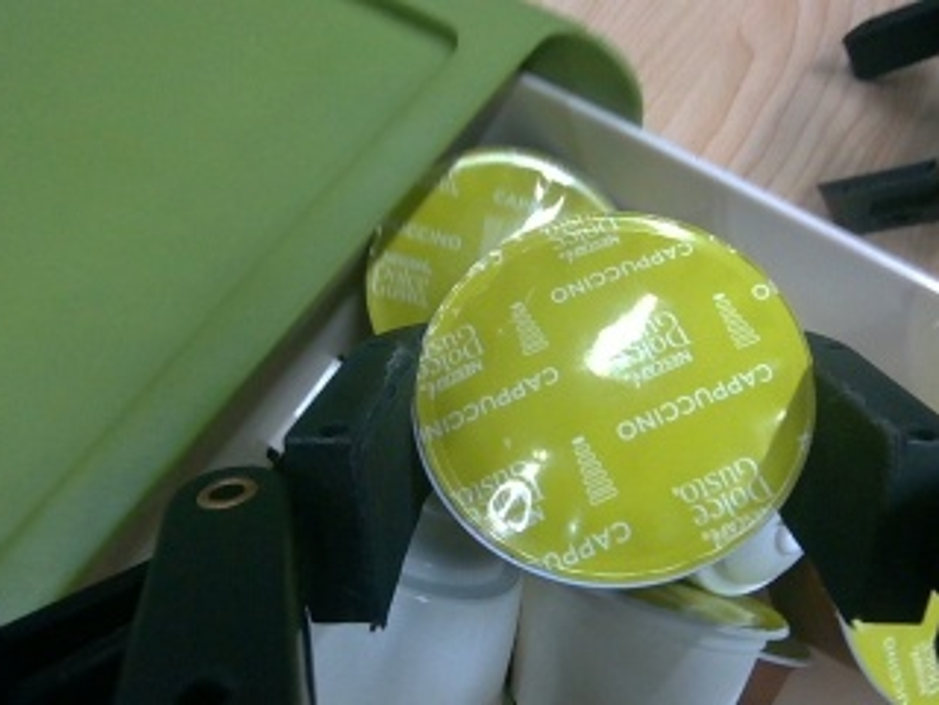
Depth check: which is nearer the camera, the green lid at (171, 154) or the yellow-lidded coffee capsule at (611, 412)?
The yellow-lidded coffee capsule.

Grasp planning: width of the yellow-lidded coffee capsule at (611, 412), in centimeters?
4.8 centimeters.

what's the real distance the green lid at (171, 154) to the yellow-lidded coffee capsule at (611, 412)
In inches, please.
3.0 inches.

